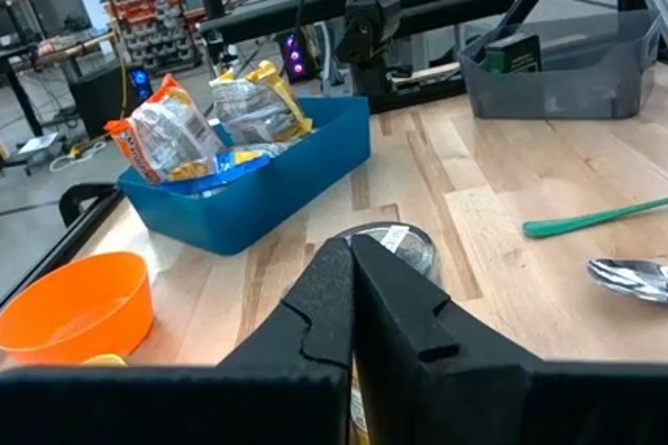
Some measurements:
- the orange bowl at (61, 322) ahead of fingertips along the approach axis (inches): 10.2
- Image-frame vertical shift to point the gripper at the orange bowl: down
- approach-axis distance from the fingertips to the blue bin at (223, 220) (inches): 12.8
- the orange bowl horizontal side vs hand: left
- the blue bin L/R of the fingertips: left
